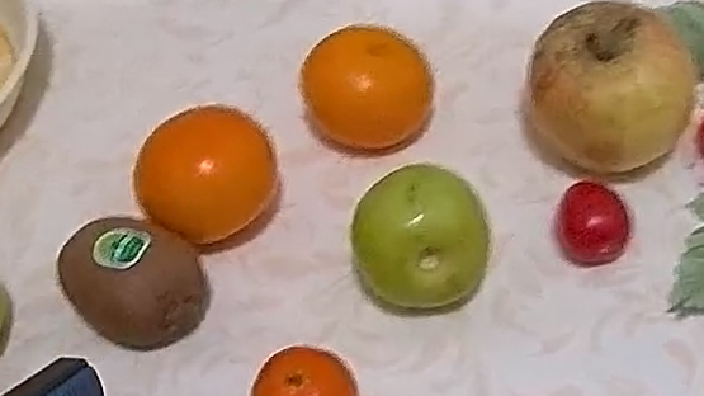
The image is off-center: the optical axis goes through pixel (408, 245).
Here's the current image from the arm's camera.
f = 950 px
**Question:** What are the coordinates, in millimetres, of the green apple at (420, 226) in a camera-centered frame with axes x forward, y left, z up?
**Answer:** [343, -8, -27]

